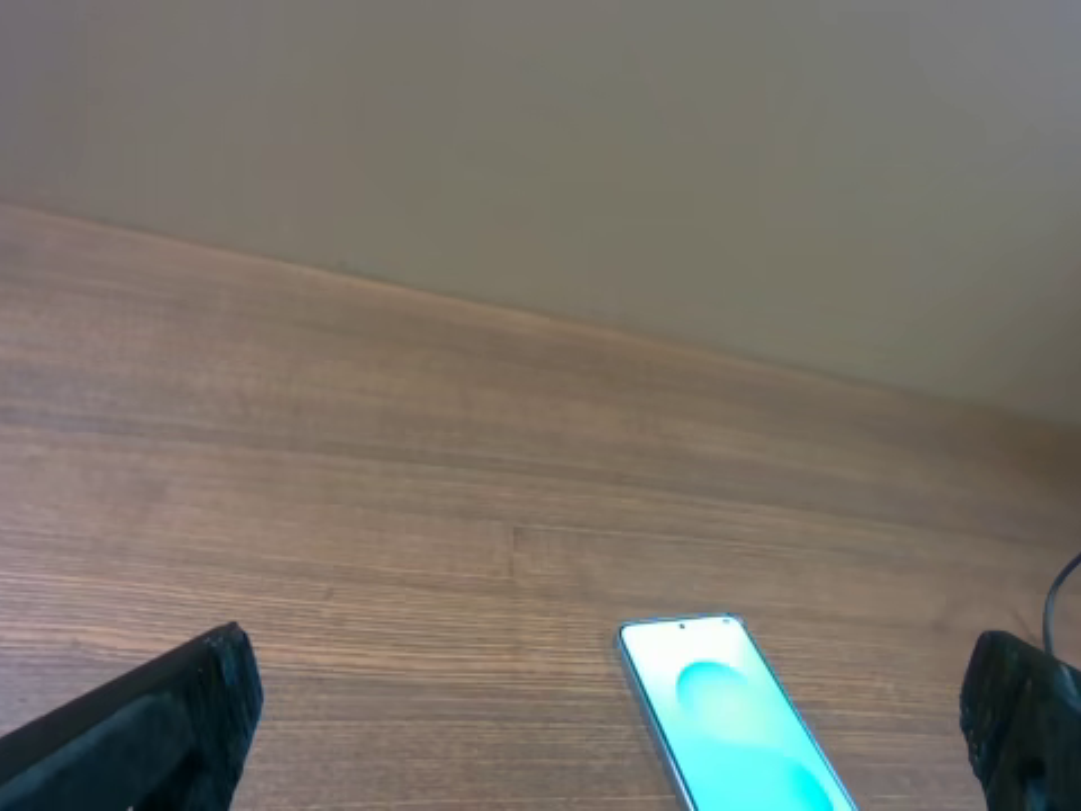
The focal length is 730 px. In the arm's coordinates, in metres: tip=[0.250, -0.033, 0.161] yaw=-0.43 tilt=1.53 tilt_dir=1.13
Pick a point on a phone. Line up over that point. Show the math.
Phone: pixel (728, 731)
Going straight down, the gripper lands: below the image
Offset right in the image ≈ 0.101 m
Offset up in the image ≈ 0.138 m
Image right, in the arm's axes = (cos(yaw), sin(yaw)) = (cos(-0.43), sin(-0.43)) = (0.909, -0.417)
Image up, in the arm's axes = (-sin(yaw), cos(yaw)) = (0.417, 0.909)
Move = offset right × image right + offset up × image up = 0.101 × (0.909, -0.417) + 0.138 × (0.417, 0.909) = (0.149, 0.083) m
New position = tip + move = (0.250, -0.033) + (0.149, 0.083) = (0.399, 0.050) m
Length of the move = √(0.149² + 0.083²) = 0.171 m
Lined up before the move (within 0.02 m)? 0.171 ≥ 0.02, so no
